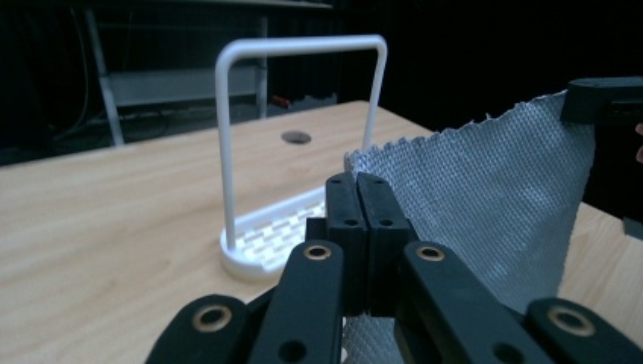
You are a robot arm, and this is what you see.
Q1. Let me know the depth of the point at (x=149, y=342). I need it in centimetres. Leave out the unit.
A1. 23.3

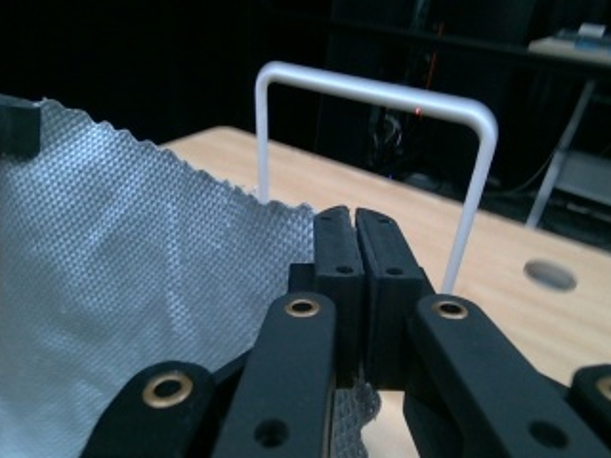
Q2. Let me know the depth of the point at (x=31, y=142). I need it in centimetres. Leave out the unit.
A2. 18.8

